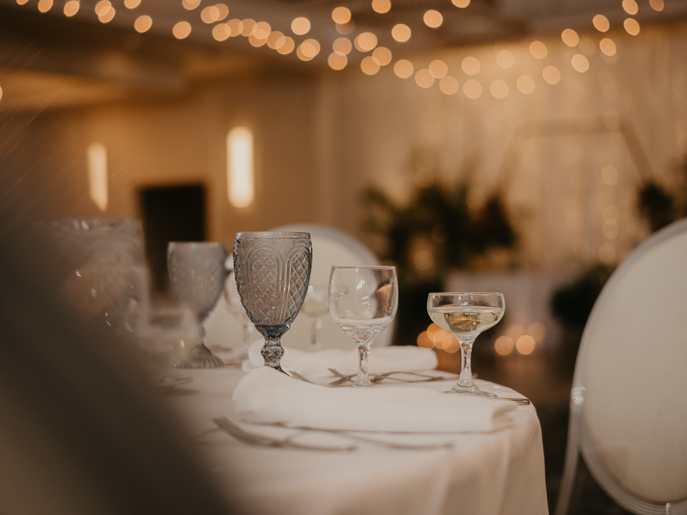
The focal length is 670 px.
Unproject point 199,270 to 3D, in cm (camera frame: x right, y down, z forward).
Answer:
(-26, 2, 119)

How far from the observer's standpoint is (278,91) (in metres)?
8.48

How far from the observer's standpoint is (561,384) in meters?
4.67

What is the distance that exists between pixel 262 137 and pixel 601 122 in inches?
158

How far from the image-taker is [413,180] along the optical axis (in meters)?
7.96

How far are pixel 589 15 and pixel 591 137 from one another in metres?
1.22

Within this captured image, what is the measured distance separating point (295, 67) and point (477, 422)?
7.71 meters

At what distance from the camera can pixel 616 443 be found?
4.14 ft

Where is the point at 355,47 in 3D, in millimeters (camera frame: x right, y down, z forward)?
(136, -2452, 7875)

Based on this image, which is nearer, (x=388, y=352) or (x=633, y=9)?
(x=388, y=352)

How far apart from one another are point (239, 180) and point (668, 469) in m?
7.70

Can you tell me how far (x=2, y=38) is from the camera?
0.32m

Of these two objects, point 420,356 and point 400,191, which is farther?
point 400,191

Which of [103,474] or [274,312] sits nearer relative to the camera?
[103,474]

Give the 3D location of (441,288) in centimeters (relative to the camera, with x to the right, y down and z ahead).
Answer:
(89, 28, 612)

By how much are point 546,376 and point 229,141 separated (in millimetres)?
5244

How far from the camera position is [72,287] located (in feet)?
0.78

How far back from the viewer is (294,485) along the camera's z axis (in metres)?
0.54

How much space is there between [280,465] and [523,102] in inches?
293

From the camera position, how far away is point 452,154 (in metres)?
7.91

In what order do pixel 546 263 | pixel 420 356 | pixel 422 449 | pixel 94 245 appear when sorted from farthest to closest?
pixel 546 263 > pixel 420 356 > pixel 422 449 > pixel 94 245

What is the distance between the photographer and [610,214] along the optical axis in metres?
6.97

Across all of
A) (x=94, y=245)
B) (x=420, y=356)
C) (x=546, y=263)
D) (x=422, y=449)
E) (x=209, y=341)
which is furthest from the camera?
(x=546, y=263)
